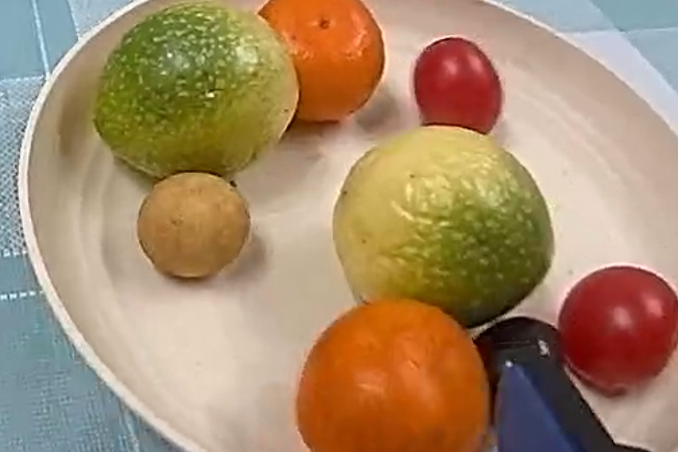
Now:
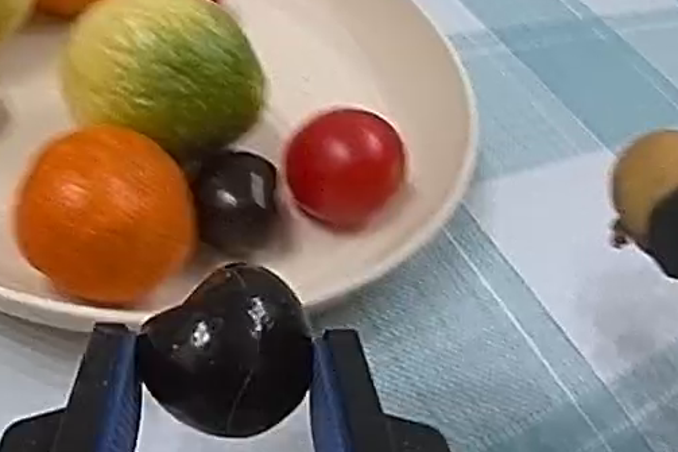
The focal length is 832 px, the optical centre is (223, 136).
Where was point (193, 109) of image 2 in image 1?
[490, 282]
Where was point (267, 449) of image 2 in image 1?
out of view
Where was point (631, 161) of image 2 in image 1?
moved
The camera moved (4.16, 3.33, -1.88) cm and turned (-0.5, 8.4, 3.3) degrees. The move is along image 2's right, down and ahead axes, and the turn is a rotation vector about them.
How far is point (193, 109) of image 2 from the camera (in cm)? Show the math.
In image 1: (490, 282)
Lens distortion: too large to triangulate
Estimated depth: about 19.8 cm
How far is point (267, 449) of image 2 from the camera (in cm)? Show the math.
In image 1: out of view, so can't triangulate
Estimated depth: about 17.3 cm
